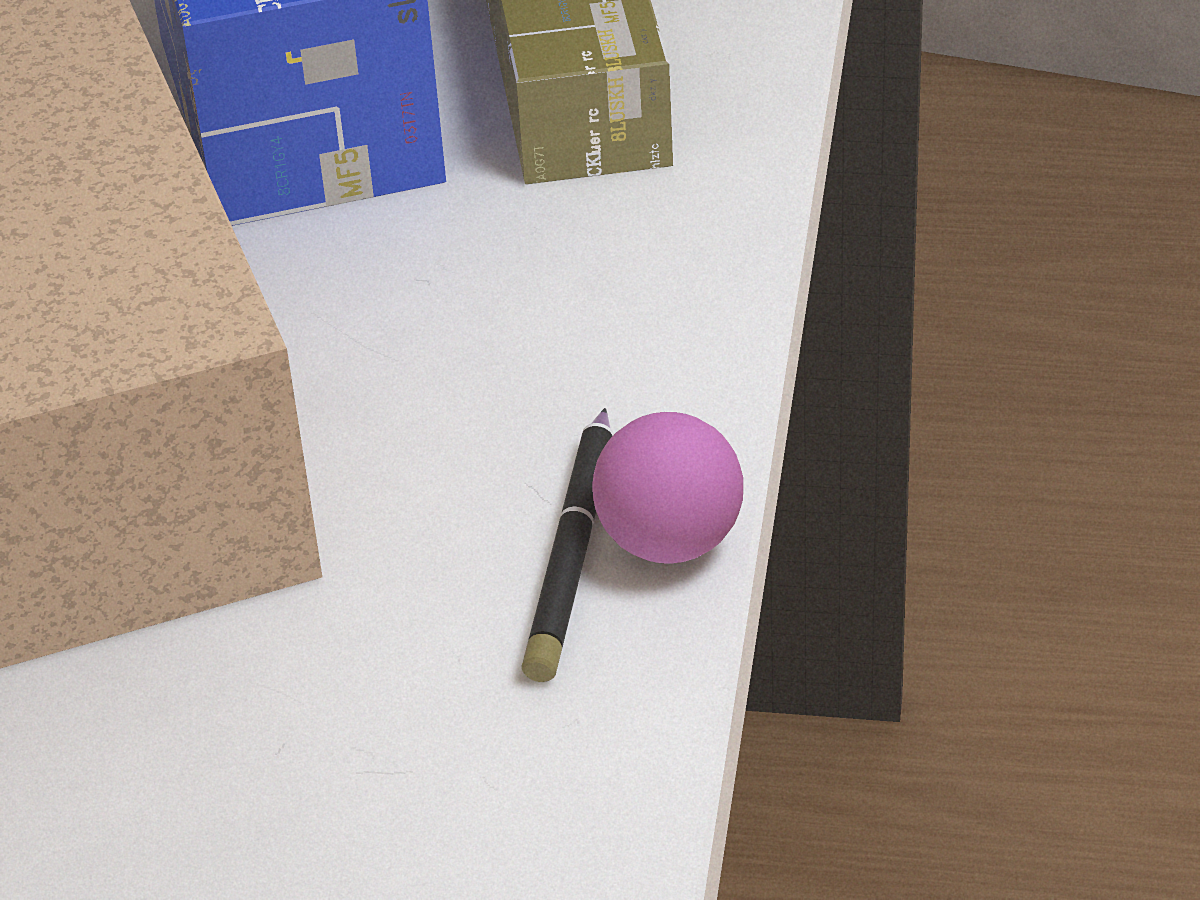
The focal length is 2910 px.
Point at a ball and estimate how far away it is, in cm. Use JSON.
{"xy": [668, 487], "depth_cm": 74.6}
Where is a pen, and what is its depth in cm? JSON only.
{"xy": [566, 557], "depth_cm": 76.4}
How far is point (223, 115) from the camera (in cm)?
86.7
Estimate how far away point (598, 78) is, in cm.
88.0
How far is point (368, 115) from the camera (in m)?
0.881
